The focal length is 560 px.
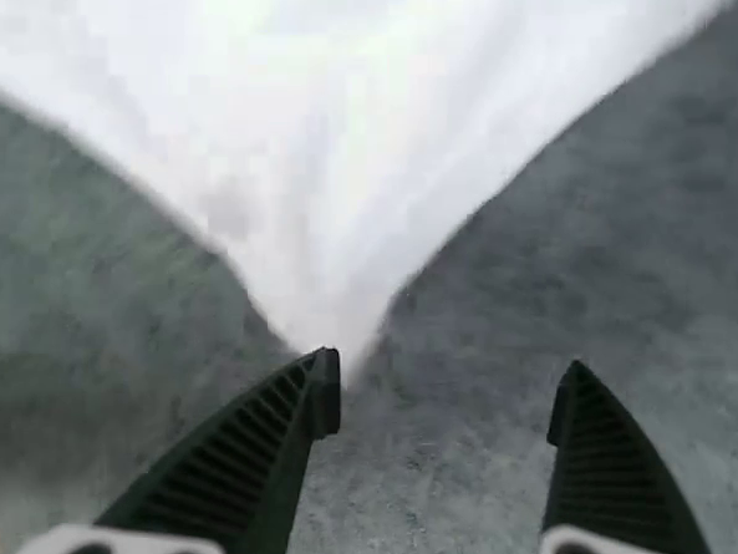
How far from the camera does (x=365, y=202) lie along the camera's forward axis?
0.577 feet

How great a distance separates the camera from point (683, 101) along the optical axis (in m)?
0.173

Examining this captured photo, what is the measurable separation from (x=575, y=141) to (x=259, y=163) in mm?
97

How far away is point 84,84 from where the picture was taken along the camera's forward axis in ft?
0.502

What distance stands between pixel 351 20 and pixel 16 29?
3.47 inches

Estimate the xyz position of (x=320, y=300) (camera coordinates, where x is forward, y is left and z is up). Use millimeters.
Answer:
(187, 16, -8)

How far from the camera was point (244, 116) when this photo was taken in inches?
6.36

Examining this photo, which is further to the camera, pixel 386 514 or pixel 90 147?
pixel 386 514

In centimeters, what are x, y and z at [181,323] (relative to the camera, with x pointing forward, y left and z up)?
(18.3, 6.1, -1.5)

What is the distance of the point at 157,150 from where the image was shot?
162 mm

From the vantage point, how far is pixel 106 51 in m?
0.151

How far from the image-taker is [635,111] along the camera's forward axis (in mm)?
173

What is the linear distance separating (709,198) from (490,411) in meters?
0.104

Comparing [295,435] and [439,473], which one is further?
[439,473]

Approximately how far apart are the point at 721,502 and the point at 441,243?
6.62 inches

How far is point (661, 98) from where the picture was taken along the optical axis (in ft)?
0.566

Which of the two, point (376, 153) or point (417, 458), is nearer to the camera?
point (376, 153)
